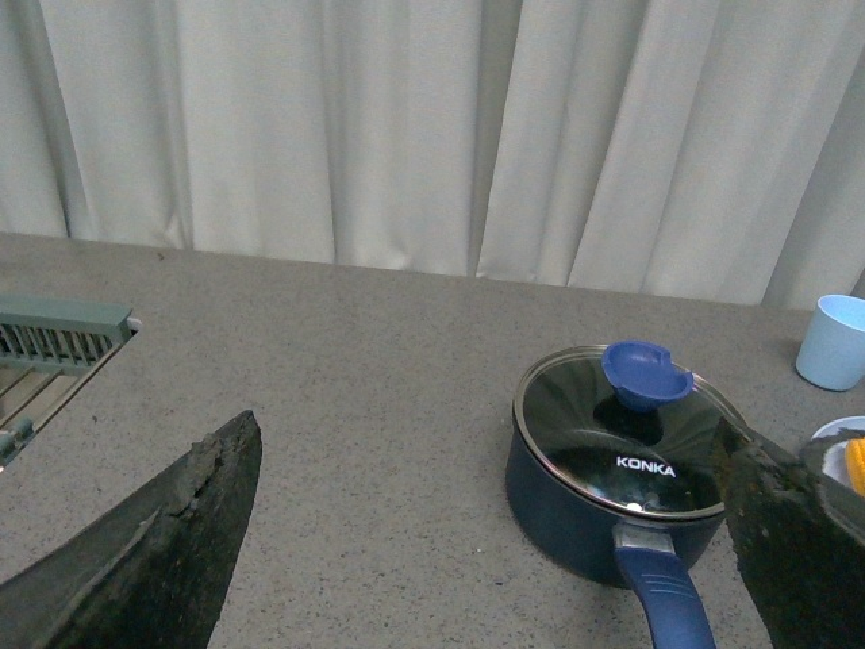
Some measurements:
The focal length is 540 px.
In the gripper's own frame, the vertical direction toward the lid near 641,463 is down.
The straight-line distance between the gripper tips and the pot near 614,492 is 255mm.
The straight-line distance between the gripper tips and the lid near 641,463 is 279mm.
